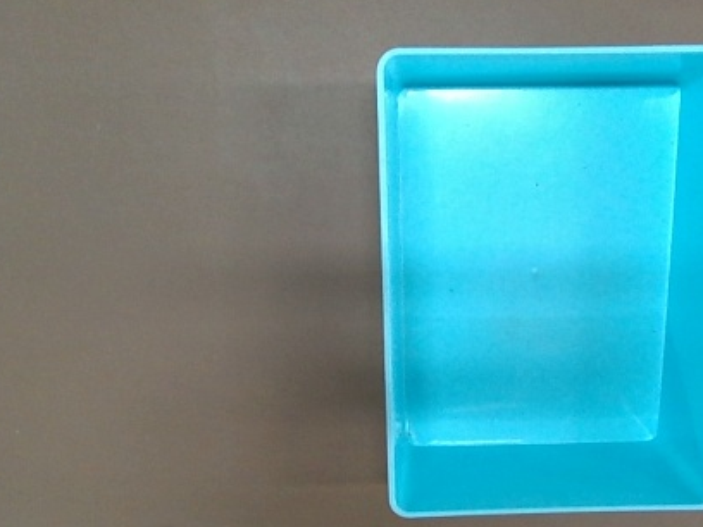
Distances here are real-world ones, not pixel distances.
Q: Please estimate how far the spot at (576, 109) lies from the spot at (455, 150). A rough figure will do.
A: 10 centimetres
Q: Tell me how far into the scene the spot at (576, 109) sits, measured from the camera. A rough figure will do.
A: 51 centimetres
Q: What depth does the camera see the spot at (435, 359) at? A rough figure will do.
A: 55 centimetres
